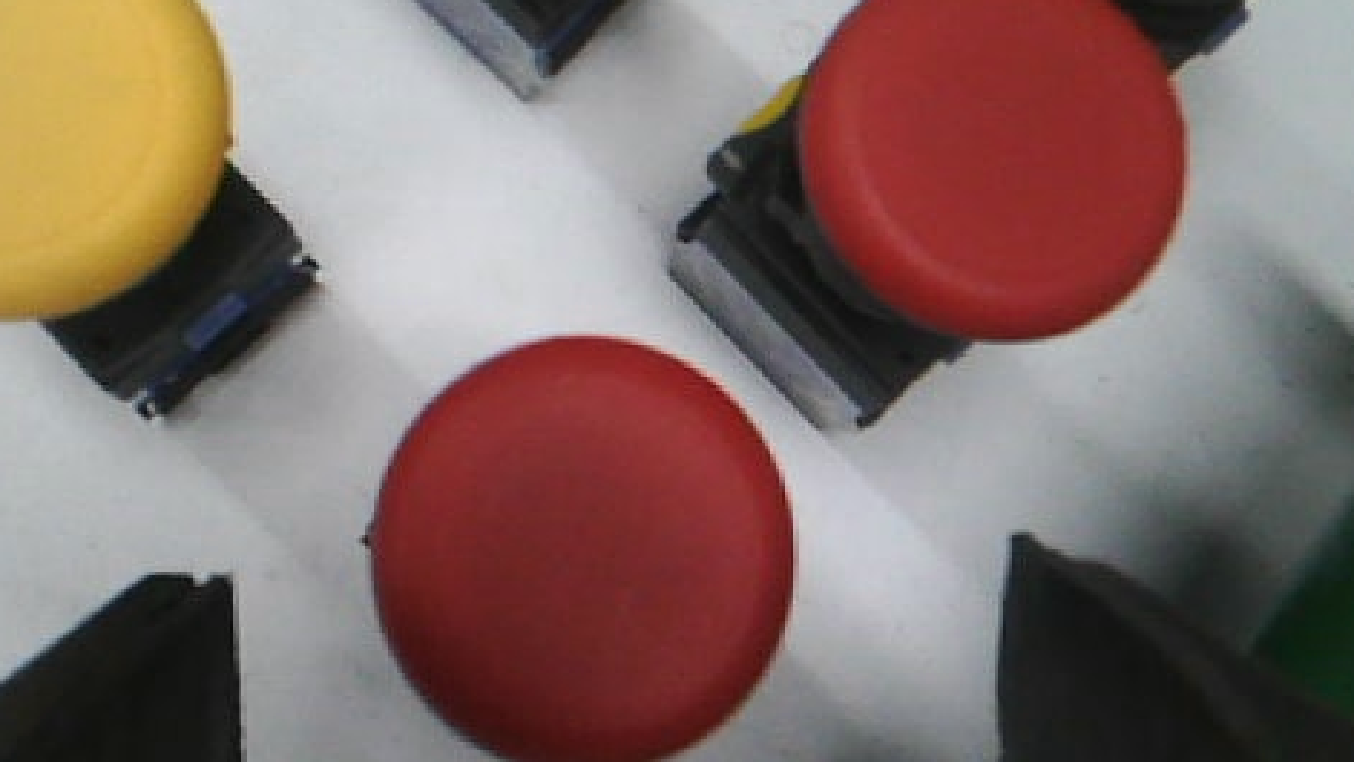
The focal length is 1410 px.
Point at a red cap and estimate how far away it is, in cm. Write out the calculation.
Pixel: (579, 524)
Endpoints: (372, 554), (791, 554)
Size in the image = 791 − 372 = 419 px
Actual size ≈ 3.7 cm
Depth = focal length × actual size ÷ size in the image = 1410 × 3.7 ÷ 419 = 12.5 cm
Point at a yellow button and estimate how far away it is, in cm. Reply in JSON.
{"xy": [4, 102], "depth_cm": 12.4}
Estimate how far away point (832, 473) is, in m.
0.21
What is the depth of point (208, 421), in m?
0.20
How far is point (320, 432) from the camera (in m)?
0.20
